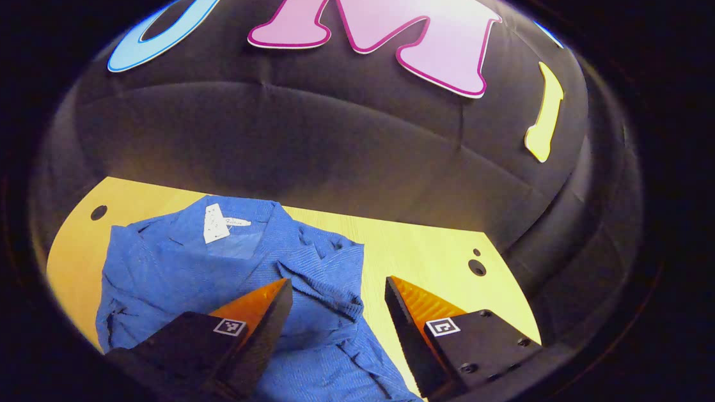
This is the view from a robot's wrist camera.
| point <422, 208> distance from lens (inches) | 16.2 |
| the pale wooden table @ <434, 253> distance from lens (inches) | 15.4 |
| point <368, 284> distance from lens (inches) | 11.4 |
| the white tag @ <215, 223> distance from lens (inches) | 11.3 |
